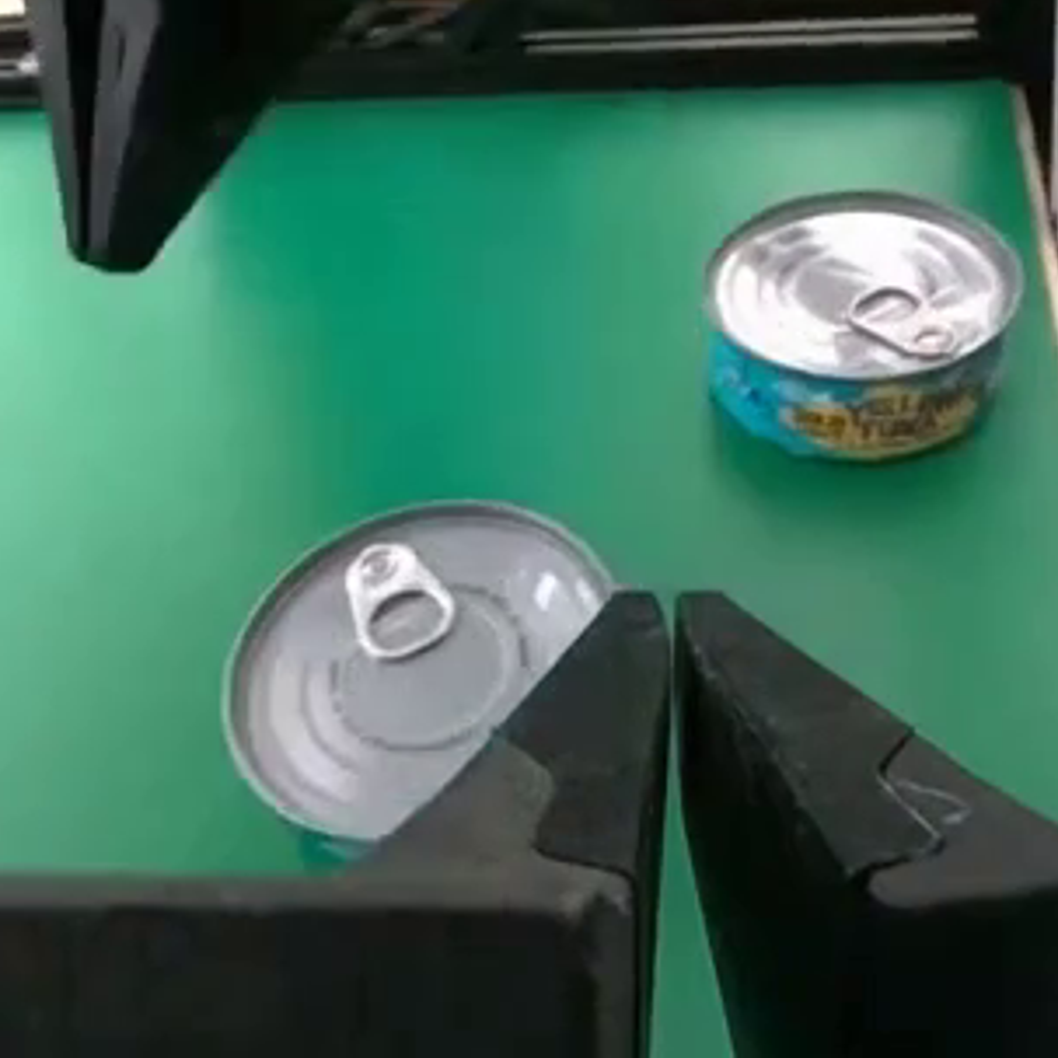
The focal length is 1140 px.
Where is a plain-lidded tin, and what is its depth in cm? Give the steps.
Pixel: (860, 277)
Edge pixels: (717, 326), (1007, 326)
Apparent size = 1007 - 717 = 290 px
Physical size ≈ 7.5 cm
Distance = focal length × physical size / apparent size = 1140 × 7.5 / 290 = 29.5 cm
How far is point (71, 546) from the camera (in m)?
0.320
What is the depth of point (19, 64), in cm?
53.9
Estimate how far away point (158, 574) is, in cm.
30.8
